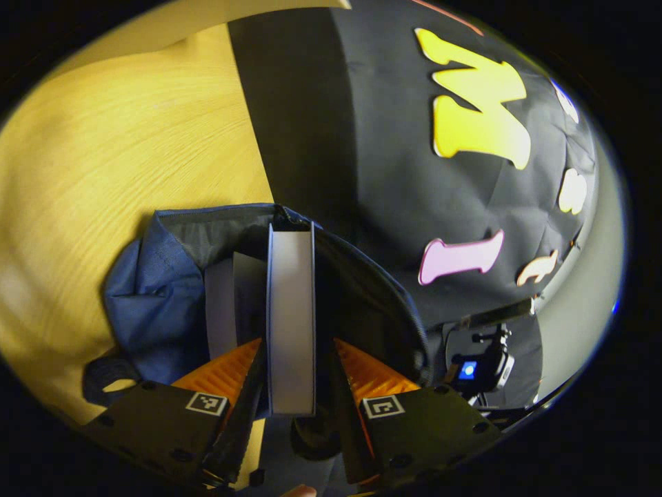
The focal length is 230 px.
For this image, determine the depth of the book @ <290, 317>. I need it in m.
about 0.131 m
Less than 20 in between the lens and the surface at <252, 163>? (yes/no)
yes
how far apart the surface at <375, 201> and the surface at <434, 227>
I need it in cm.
about 18.1 cm
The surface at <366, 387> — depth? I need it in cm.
about 8.4 cm
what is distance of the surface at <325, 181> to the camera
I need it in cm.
about 39.9 cm
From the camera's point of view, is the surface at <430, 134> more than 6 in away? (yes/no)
yes
